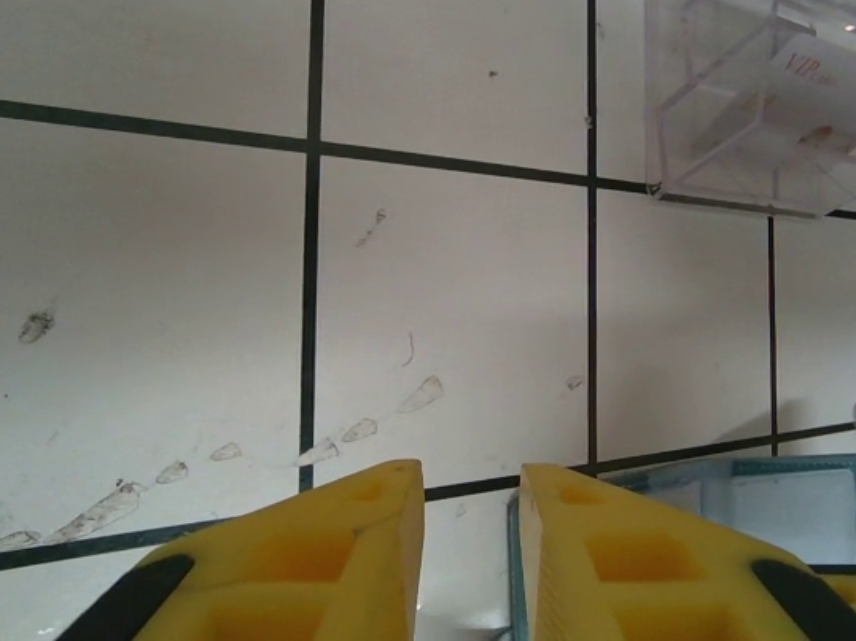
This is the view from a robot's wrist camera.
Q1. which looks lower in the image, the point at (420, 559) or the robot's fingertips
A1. the point at (420, 559)

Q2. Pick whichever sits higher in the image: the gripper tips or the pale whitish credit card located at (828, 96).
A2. the pale whitish credit card located at (828, 96)

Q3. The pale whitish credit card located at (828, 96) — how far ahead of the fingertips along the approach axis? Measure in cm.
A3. 16.7 cm

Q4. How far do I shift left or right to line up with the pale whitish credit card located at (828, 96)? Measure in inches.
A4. 5.2 in right

